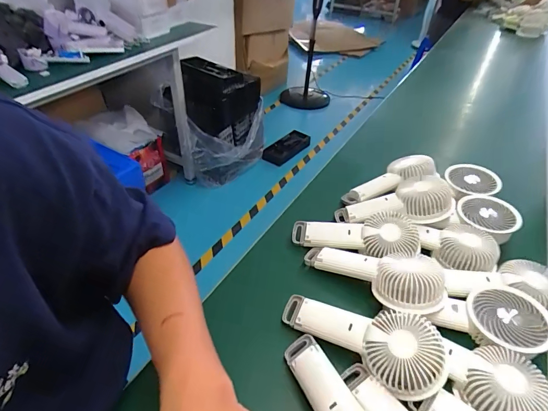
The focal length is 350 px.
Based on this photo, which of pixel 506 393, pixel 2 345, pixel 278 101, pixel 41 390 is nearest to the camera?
pixel 2 345

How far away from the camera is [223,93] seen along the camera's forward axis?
4.957ft

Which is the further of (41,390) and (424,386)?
(424,386)

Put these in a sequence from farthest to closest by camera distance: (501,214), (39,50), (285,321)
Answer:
(39,50) > (501,214) > (285,321)

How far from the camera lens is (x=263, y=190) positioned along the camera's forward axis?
1.911m

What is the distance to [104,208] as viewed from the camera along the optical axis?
0.908ft

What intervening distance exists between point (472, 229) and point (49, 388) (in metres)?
0.548

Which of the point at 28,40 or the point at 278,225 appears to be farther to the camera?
the point at 28,40

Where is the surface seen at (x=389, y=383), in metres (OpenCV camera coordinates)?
(0.122, 0.187, 0.368)

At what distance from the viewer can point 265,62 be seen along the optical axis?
2410mm

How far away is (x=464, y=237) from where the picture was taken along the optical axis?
0.515 meters

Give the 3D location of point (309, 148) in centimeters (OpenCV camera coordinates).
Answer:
(21.0, -33.4, 204.7)

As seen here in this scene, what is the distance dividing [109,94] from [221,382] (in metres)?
1.639

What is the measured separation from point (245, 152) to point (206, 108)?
331 mm

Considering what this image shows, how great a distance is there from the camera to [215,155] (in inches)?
63.53

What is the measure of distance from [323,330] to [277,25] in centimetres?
240.5

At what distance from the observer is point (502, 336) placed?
398 millimetres

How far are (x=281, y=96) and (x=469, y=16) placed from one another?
1234 mm

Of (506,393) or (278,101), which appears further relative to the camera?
(278,101)

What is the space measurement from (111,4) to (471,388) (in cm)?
129.6

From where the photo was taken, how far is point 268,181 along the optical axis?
193.0 cm

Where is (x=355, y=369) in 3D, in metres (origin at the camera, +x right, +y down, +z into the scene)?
(0.090, 0.181, 0.386)

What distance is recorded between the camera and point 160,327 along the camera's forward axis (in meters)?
0.308
